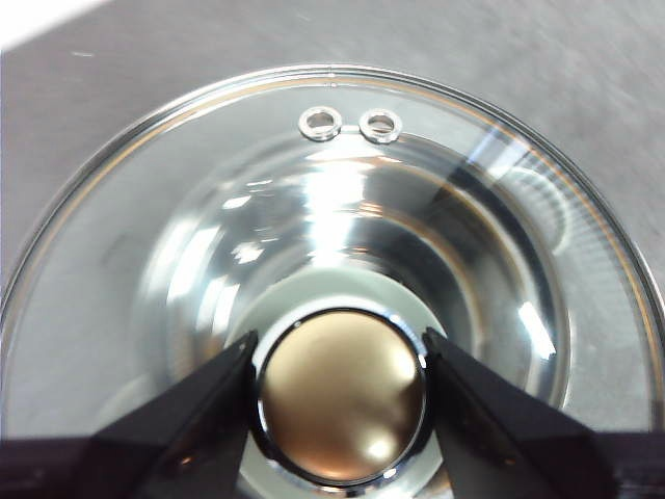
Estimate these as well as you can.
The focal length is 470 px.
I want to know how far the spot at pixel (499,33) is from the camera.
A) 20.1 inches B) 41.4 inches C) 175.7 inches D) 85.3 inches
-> A)
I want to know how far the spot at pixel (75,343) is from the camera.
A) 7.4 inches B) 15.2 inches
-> B)
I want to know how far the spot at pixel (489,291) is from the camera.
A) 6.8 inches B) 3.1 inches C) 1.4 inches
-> A)
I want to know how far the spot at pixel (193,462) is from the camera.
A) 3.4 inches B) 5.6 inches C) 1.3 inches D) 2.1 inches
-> A)
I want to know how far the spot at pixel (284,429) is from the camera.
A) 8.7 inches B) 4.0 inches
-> B)
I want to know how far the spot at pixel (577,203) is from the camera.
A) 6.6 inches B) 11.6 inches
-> A)
